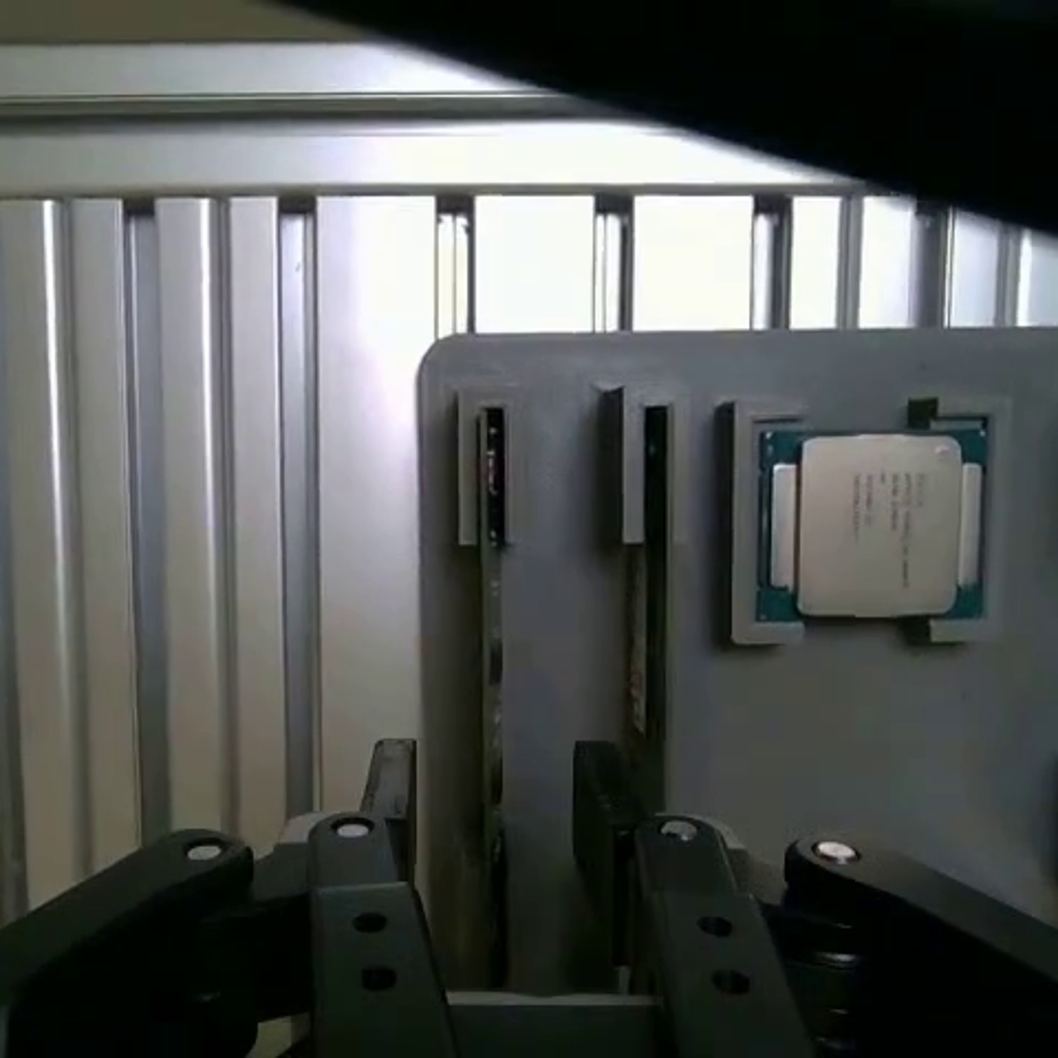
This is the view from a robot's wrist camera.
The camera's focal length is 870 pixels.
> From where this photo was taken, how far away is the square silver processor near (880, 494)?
Its depth is about 19.9cm.
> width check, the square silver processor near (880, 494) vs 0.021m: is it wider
yes
